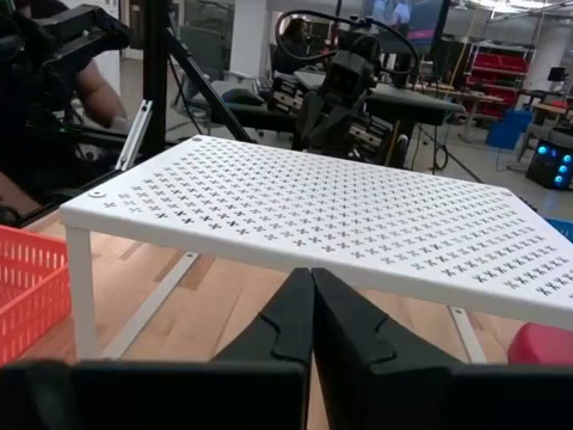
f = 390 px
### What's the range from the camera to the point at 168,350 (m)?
About 0.310 m.

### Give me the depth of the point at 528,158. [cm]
About 533.5 cm.

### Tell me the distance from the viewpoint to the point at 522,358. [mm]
About 350 mm.

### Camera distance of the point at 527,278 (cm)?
About 21.5 cm.

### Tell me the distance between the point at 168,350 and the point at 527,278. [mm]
About 257 mm.

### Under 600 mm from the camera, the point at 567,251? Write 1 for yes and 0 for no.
1

